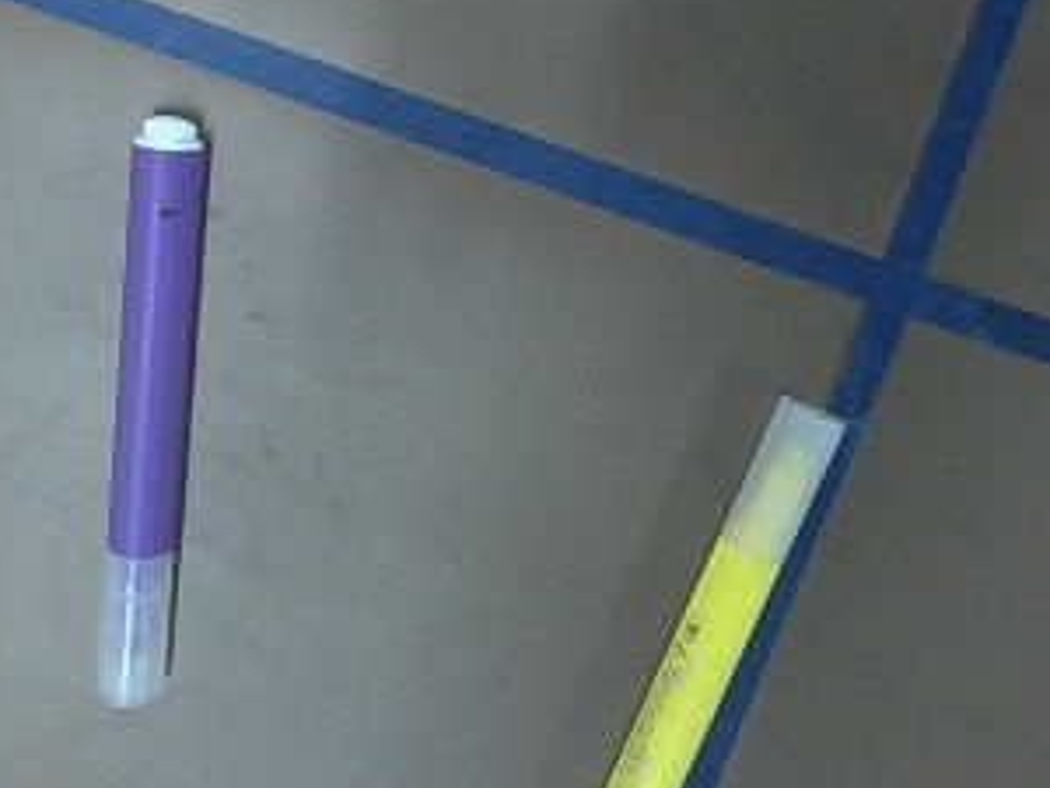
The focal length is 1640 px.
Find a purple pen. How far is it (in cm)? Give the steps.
Location: (169, 148)
Endpoints: (133, 707), (172, 116)
Size in pixels = √((172 − 133)² + (707 − 116)²) = 592 px
Real size ≈ 13.9 cm
Distance from the camera = focal length × real size ÷ size in pixels = 1640 × 13.9 ÷ 592 = 38.5 cm
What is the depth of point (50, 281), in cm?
36.0
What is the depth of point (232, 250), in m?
0.358
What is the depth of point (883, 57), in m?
0.346
